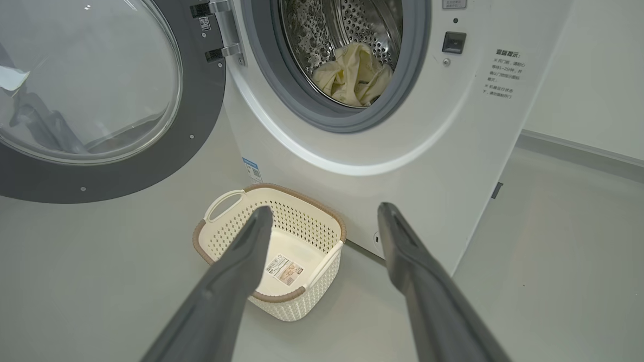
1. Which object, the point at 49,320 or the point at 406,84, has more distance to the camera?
the point at 49,320
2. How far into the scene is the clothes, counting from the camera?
around 538 mm
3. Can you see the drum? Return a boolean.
true
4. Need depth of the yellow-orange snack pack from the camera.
There isn't a yellow-orange snack pack in this view.
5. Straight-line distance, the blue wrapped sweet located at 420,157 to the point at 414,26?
I don't see a blue wrapped sweet.
